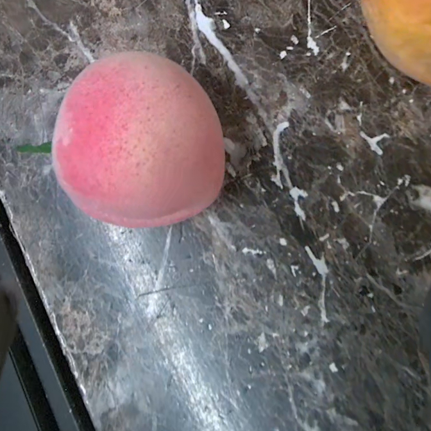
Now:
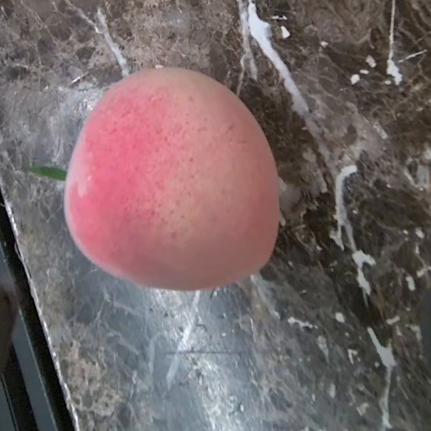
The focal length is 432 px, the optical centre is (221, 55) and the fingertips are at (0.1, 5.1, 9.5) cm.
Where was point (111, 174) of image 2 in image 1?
[87, 124]
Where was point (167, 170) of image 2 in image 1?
[129, 116]
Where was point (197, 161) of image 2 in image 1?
[152, 108]
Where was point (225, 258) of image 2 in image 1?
[180, 185]
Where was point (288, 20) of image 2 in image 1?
[228, 14]
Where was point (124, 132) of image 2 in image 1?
[95, 93]
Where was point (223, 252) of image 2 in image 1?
[178, 180]
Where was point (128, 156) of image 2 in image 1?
[100, 109]
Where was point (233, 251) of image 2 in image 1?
[186, 181]
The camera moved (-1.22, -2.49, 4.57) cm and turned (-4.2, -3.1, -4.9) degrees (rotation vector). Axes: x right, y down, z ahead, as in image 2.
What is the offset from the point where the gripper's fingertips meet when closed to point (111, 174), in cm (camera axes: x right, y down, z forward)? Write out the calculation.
In image 1: (87, 124)
Lens distortion: small
Without the rotation = (87, 124) rotated by (4.2, 3.1, 4.9) degrees = (109, 81)
Parallax in y = 81 − 174 = -93 px
Pixels from centre = 81 − 55 = 26 px
Depth = (focal length × move down − pixels from centre × move ahead) ÷ parallax = (432 × (-2.49) − 26 × 4.57) ÷ (-93) = (-1075.68 − 118.82) ÷ (-93) = -1194.5 ÷ (-93) = 12.8 cm
Right of the camera ≈ -3.3 cm
Down from the camera ≈ 3.3 cm
From the fingertips = (right, down, depth) − fingertips = (-3.3, 3.3, 12.8) − (0.1, 5.1, 9.5) = (-3.4, -1.8, 3.3) cm
If I closed now, would that point be between the fingertips? no
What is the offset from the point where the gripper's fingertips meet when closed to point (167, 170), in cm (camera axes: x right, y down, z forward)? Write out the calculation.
In image 1: (129, 116)
Lens distortion: small
Without the rotation = (129, 116) rotated by (4.2, 3.1, 4.9) degrees = (150, 77)
Parallax in y = 77 − 170 = -93 px
Pixels from centre = 77 − 55 = 22 px
Depth = (focal length × move down − pixels from centre × move ahead) ÷ parallax = (432 × (-2.49) − 22 × 4.57) ÷ (-93) = (-1075.68 − 100.54) ÷ (-93) = -1176.22 ÷ (-93) = 12.6 cm
Right of the camera ≈ -1.6 cm
Down from the camera ≈ 3.2 cm
From the fingertips = (right, down, depth) − fingertips = (-1.6, 3.2, 12.6) − (0.1, 5.1, 9.5) = (-1.7, -1.9, 3.1) cm
If I closed now, would that point be between the fingertips? no
